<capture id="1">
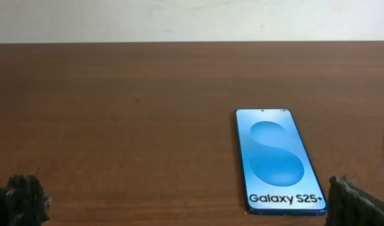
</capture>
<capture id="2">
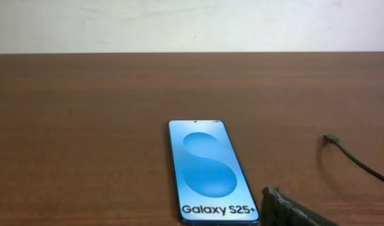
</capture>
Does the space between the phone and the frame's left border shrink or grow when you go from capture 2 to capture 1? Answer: Grow
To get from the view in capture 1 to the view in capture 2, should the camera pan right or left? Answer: Right
